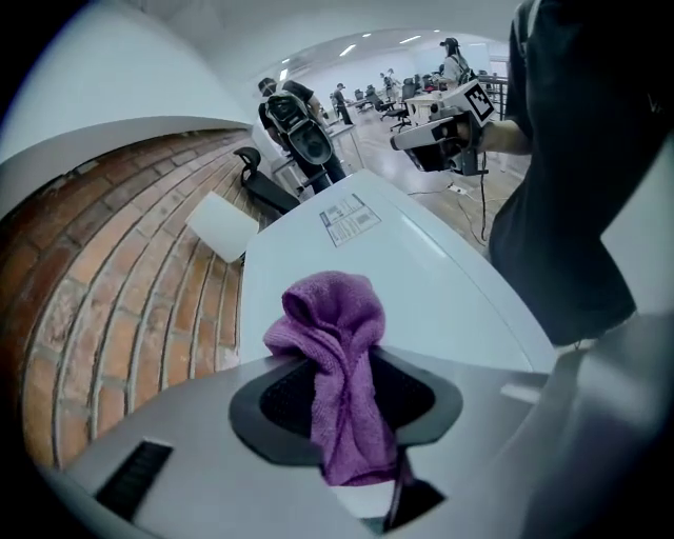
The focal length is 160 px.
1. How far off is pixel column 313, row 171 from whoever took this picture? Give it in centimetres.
I'd estimate 158.2 centimetres.
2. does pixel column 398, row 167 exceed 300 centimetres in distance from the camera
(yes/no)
no
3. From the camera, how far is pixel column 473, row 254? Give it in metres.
0.124 metres or so.
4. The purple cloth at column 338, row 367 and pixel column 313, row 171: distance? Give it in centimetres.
I get 190.4 centimetres.
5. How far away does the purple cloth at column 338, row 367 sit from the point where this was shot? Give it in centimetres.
Around 7.9 centimetres.
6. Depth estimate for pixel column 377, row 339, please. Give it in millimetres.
Close to 97 millimetres.
